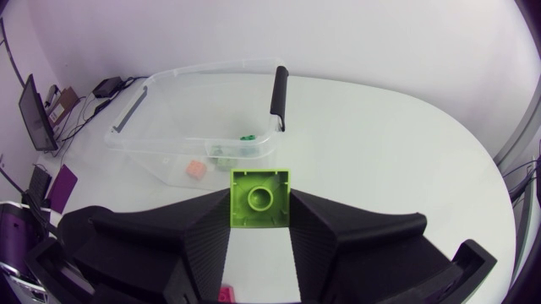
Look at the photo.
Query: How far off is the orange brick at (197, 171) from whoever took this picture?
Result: 0.286m
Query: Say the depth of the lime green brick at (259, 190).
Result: 0.101m
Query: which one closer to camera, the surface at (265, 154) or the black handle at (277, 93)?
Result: The surface at (265, 154)
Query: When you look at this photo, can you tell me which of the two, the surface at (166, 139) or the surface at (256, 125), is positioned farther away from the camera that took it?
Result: The surface at (256, 125)
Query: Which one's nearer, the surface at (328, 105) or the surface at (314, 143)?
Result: The surface at (314, 143)
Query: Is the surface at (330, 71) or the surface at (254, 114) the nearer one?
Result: The surface at (254, 114)
